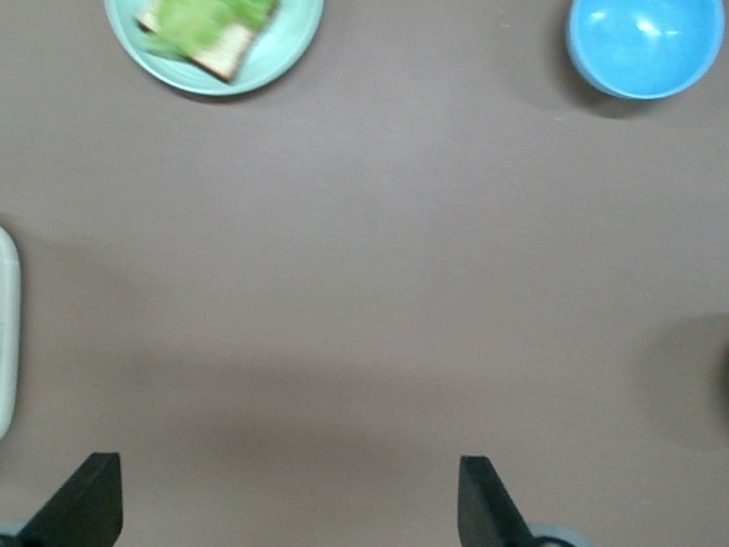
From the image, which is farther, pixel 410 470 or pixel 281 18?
pixel 410 470

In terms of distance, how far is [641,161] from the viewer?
57.1 centimetres

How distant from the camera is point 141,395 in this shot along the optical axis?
56.4 cm

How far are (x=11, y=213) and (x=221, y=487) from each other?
1.128ft

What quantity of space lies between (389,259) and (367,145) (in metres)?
0.112

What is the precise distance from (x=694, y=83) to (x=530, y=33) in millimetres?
168

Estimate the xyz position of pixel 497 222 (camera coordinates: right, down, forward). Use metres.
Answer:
(0.129, -0.051, 0.568)

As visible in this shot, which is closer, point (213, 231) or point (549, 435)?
point (213, 231)

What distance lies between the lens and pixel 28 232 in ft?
1.780

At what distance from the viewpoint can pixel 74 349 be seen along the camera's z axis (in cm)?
55.6

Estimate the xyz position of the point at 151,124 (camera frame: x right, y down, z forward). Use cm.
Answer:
(-20.7, -14.5, 53.9)

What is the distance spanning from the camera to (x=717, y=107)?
1.870 feet

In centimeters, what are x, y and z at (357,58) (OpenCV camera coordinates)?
(-0.8, -20.8, 54.4)

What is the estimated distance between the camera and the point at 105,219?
0.545 meters

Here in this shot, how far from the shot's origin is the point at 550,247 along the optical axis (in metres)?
0.574

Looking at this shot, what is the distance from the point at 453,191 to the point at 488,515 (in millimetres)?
461

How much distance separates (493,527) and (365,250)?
1.469 ft

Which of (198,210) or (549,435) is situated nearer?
(198,210)

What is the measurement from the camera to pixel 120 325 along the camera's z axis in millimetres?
556

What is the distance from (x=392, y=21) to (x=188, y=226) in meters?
0.280

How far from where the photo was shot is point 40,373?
556 millimetres
